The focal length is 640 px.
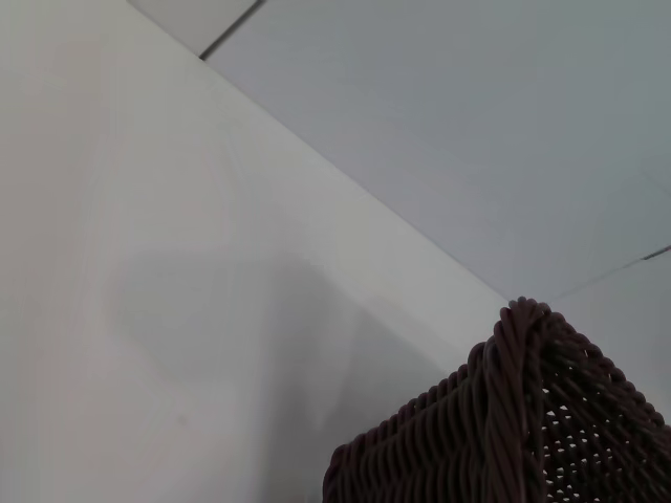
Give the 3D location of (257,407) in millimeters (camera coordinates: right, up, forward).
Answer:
(-30, -65, 270)

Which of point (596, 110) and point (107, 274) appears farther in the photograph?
point (596, 110)

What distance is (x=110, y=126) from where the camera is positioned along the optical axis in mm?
288

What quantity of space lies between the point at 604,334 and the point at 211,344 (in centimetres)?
47.0

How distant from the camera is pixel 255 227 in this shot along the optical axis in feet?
1.095

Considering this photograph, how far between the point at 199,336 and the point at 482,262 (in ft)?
1.060

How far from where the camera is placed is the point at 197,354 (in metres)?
0.258

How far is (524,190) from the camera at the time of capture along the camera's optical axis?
464 mm

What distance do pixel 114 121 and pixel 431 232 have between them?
0.279m

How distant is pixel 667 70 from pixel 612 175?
0.087 metres

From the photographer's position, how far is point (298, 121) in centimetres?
41.4

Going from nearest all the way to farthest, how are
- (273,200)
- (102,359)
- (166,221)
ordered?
(102,359) < (166,221) < (273,200)

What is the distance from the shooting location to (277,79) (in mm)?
389

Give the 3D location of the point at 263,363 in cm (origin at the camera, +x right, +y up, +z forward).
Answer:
(-2.9, -4.9, 28.7)

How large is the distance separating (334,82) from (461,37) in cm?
7.8

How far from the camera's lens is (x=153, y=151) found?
0.301 metres

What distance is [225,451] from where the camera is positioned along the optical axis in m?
0.245

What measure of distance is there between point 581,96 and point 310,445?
0.893 feet

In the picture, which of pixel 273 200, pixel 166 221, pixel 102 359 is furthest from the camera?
pixel 273 200

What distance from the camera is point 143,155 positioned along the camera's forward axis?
295 mm

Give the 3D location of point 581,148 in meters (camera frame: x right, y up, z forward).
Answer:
(0.170, 0.071, 0.433)

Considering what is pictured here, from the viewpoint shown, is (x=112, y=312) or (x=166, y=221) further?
(x=166, y=221)

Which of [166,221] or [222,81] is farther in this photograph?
[222,81]
